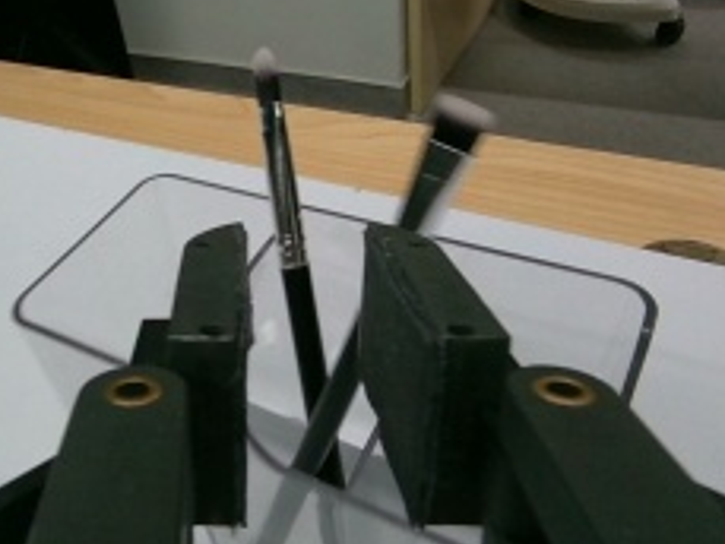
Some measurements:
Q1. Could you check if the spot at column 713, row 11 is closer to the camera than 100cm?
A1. No

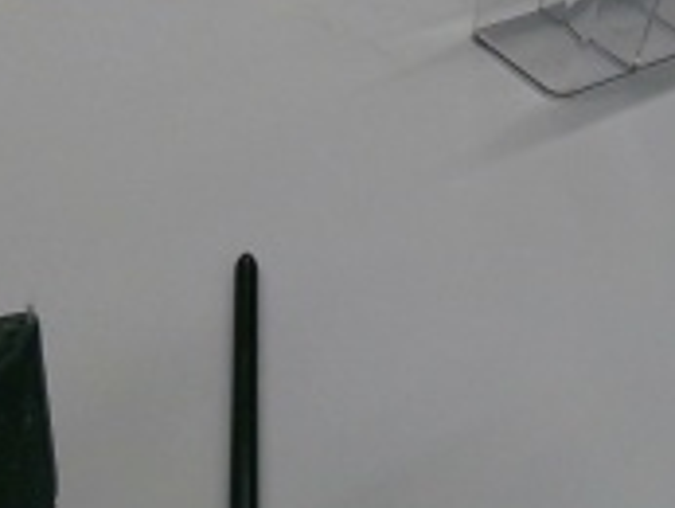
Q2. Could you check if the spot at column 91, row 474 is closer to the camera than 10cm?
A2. No

